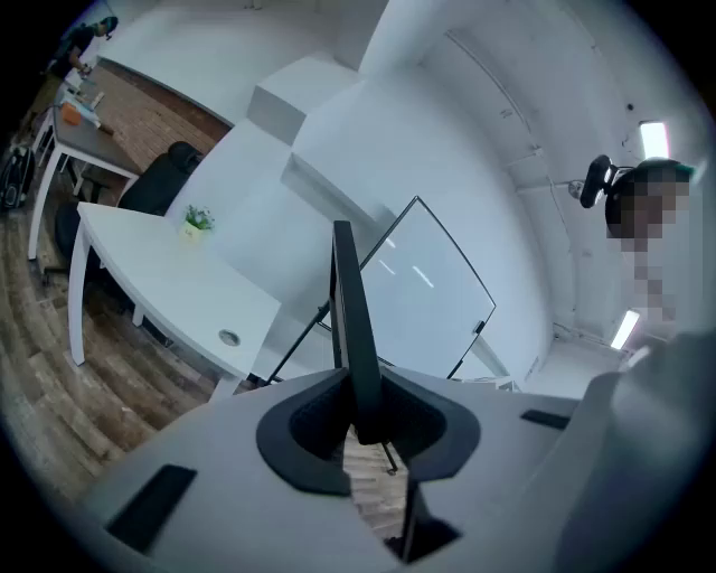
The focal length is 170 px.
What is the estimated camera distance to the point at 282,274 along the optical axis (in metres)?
1.037

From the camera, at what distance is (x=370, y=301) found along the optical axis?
0.923 metres

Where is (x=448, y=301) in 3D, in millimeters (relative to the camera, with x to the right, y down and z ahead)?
(616, 109, 1092)

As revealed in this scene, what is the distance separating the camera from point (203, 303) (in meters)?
0.411

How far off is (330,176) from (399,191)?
466 millimetres

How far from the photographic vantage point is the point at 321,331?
1.169 metres

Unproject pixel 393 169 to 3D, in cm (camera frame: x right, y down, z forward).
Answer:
(22.8, -78.6, 99.6)

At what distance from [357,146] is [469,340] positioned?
1.702 meters

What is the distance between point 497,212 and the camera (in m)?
1.345

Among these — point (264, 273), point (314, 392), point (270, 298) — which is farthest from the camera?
point (264, 273)

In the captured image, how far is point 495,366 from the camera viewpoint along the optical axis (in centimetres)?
183.4

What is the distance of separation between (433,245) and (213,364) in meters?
1.133

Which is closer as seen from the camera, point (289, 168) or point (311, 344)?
point (289, 168)

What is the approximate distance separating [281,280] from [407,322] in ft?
2.805

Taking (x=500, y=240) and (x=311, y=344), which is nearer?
(x=311, y=344)

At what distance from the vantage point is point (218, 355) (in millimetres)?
318

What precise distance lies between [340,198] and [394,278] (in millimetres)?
616

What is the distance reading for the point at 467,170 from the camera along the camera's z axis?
3.851 feet

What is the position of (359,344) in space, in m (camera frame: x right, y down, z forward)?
(0.000, 0.035, 0.098)

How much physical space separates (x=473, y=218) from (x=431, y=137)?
78.0 cm

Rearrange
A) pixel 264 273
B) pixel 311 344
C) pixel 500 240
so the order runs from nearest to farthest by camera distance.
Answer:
pixel 264 273
pixel 311 344
pixel 500 240

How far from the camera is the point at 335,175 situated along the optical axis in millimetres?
888
